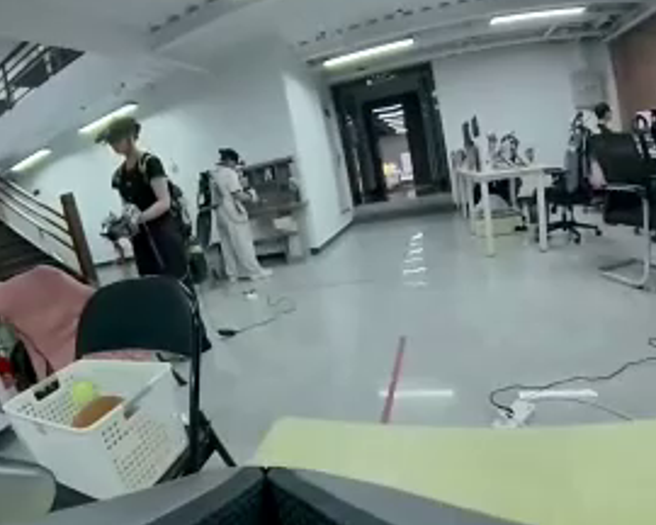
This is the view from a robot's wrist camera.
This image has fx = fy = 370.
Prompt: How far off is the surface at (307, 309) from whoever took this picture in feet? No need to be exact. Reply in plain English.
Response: The distance from the camera to the surface at (307, 309) is 9ft.

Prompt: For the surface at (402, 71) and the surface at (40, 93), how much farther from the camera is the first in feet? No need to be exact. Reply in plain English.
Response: Along the optical axis, the surface at (402, 71) is offset behind the surface at (40, 93) by 5ft.

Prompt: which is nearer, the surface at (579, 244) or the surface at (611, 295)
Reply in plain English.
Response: Of the surface at (579, 244) and the surface at (611, 295), the camera is closer to the surface at (611, 295).

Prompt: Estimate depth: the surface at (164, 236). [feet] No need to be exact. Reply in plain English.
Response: The surface at (164, 236) lies at roughly 7ft from the camera.

